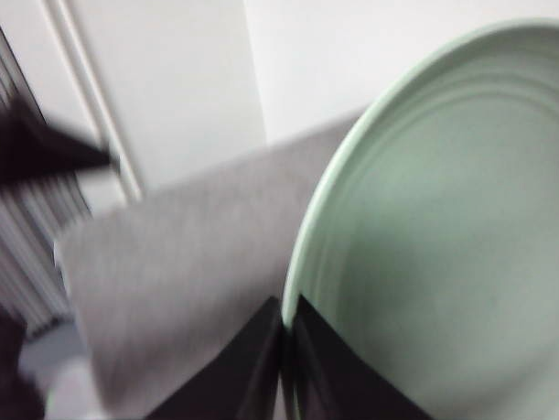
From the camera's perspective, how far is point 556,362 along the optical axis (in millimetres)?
193

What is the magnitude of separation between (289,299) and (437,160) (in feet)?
0.25

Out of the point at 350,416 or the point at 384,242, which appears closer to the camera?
the point at 350,416

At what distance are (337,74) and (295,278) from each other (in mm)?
1017

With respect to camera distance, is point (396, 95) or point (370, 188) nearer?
point (396, 95)

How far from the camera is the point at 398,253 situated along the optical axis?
0.15 m

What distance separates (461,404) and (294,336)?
11.8 centimetres

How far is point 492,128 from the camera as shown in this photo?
14.7 cm

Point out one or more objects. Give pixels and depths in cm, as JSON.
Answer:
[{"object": "pale green plate", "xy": [442, 250], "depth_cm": 15.8}]

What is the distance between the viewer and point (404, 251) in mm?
149

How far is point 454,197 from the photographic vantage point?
0.500ft

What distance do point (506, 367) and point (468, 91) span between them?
0.13 m

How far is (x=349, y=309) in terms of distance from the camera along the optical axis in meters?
0.14

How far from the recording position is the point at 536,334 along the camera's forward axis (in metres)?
0.19

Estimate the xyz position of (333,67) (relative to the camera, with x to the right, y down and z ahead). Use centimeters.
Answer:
(13.7, -36.3, 104.8)

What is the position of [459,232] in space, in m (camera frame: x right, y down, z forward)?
(0.070, 0.009, 0.159)

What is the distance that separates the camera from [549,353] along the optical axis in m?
0.19
